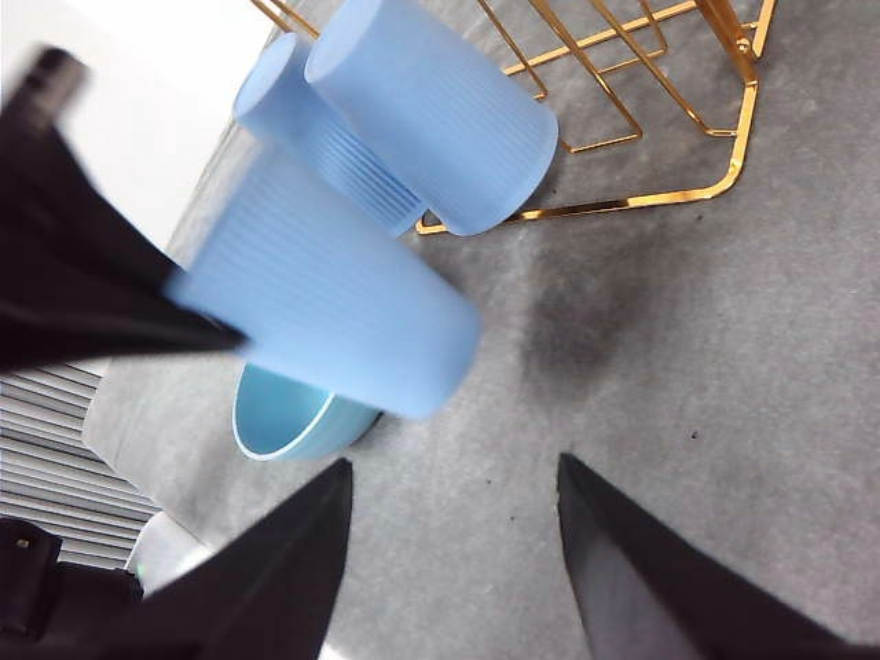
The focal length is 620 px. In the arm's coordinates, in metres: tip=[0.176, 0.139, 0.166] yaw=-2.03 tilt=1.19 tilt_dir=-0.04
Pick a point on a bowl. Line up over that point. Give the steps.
Bowl: pixel (281, 420)
Going straight down, the gripper lands at: (765, 607)
Error right in the picture ≈ -0.260 m
Error up in the picture ≈ 0.146 m
Picture right, in the arm's axes = (cos(yaw), sin(yaw)) = (cos(-2.03), sin(-2.03)) = (-0.443, -0.896)
Picture up, in the arm's axes = (-sin(yaw), cos(yaw)) = (0.896, -0.443)
Move = error right · picture right + error up · picture up = -0.260 · (-0.443, -0.896) + 0.146 · (0.896, -0.443) = (0.246, 0.168) m
New position = tip + move = (0.176, 0.139) + (0.246, 0.168) = (0.422, 0.307) m
Length of the move = √(0.246² + 0.168²) = 0.298 m
Lined up already (within 0.02 m)? 0.298 ≥ 0.02, so no
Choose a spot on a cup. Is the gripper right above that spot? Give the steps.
Cup: pixel (323, 296)
Going straight down, the gripper lands at: (765, 607)
Error right in the picture ≈ -0.057 m
Error up in the picture ≈ 0.078 m
Picture right, in the arm's axes = (cos(yaw), sin(yaw)) = (cos(-2.03), sin(-2.03)) = (-0.443, -0.896)
Picture up, in the arm's axes = (-sin(yaw), cos(yaw)) = (0.896, -0.443)
Move = error right · picture right + error up · picture up = -0.057 · (-0.443, -0.896) + 0.078 · (0.896, -0.443) = (0.095, 0.017) m
New position = tip + move = (0.176, 0.139) + (0.095, 0.017) = (0.271, 0.156) m
Length of the move = √(0.095² + 0.017²) = 0.097 m
Lined up (within 0.02 m)? 0.097 ≥ 0.02, so no
